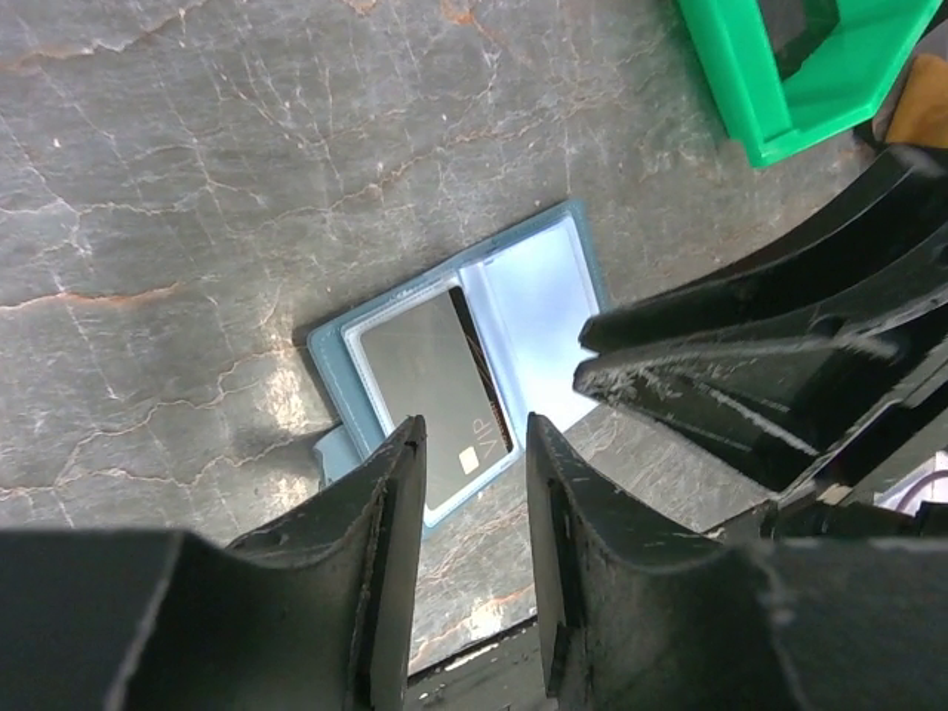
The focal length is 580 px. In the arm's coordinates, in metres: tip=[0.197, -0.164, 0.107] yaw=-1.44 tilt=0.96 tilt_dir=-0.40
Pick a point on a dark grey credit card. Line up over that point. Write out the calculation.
Dark grey credit card: pixel (436, 394)
Where the gripper would land: (329, 390)
Offset right in the image ≈ 0.046 m
Offset up in the image ≈ -0.006 m
Image right, in the arm's axes = (cos(yaw), sin(yaw)) = (cos(-1.44), sin(-1.44)) = (0.130, -0.991)
Image up, in the arm's axes = (-sin(yaw), cos(yaw)) = (0.991, 0.130)
Move = offset right × image right + offset up × image up = 0.046 × (0.130, -0.991) + (-0.006) × (0.991, 0.130) = (0.000, -0.046) m
Goal = tip + move = (0.197, -0.164) + (0.000, -0.046) = (0.197, -0.210) m
Length of the move = √(0.000² + (-0.046)²) = 0.046 m
Lined up before the move (within 0.02 m)? 0.046 ≥ 0.02, so no
